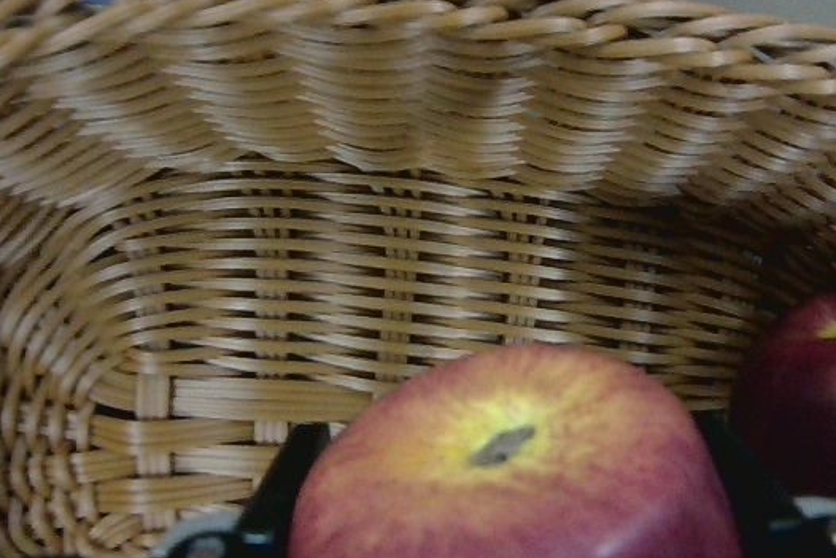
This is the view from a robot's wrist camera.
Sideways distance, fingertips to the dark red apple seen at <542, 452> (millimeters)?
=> 5 millimeters right
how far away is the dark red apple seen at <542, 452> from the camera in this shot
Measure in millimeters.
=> 134 millimeters
